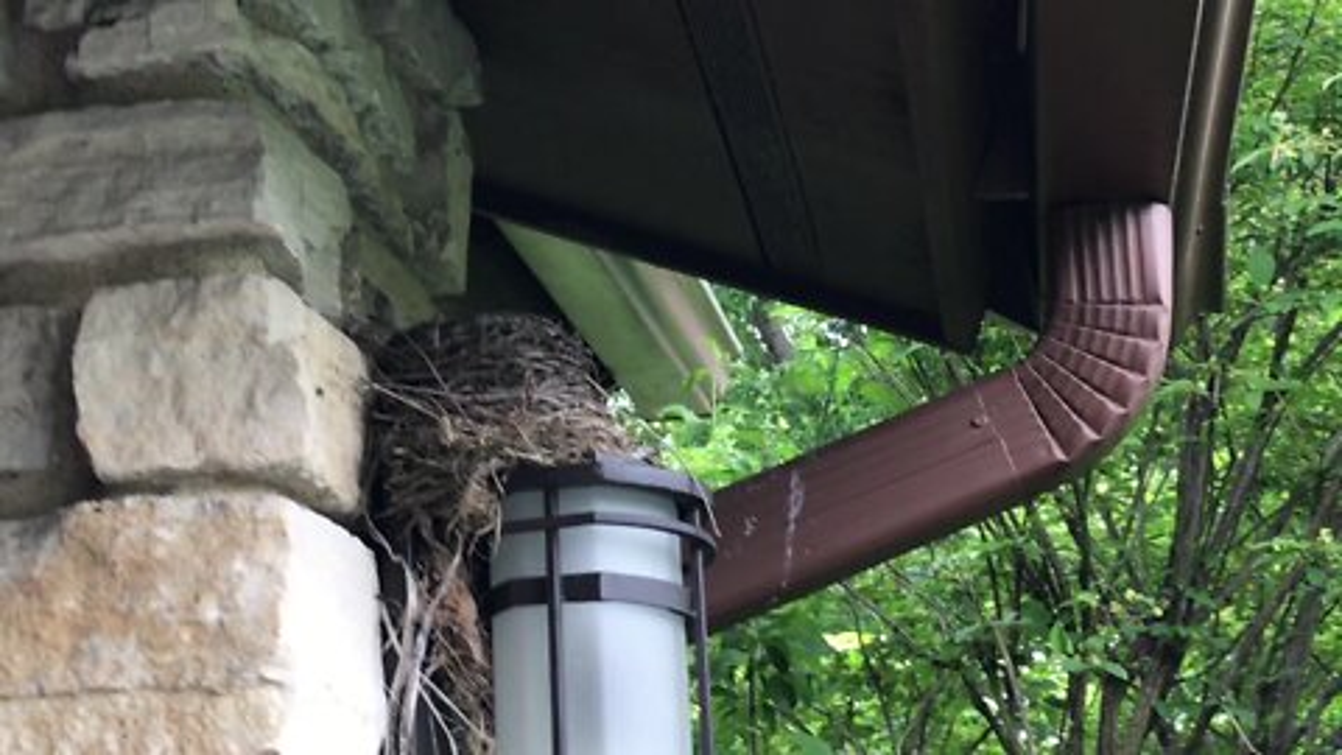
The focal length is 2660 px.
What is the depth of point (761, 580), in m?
1.775
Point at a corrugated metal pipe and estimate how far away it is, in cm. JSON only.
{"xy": [965, 429], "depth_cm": 179.0}
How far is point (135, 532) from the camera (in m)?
1.481
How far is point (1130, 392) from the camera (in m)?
1.777
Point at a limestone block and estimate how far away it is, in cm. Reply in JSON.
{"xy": [222, 390], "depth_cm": 149.7}
